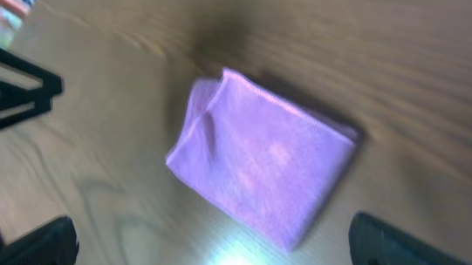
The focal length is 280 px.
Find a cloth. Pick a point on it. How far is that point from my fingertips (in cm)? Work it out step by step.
Where the fingertips would meet: at (206, 236), depth ≈ 9.5 cm
Cloth: at (258, 156), depth ≈ 25.0 cm
Ahead = object depth - fingertip depth = 25.0 - 9.5 = 15.5 cm
Right of the fingertips ≈ 4.6 cm
Down from the fingertips ≈ -1.4 cm
Total distance = sqrt(ahead^2 + right^2 + down^2) = sqrt(15.5^2 + 4.6^2 + (-1.4)^2) = 16.2 cm
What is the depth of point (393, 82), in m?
0.246
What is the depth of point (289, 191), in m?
0.229
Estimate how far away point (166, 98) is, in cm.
37.3
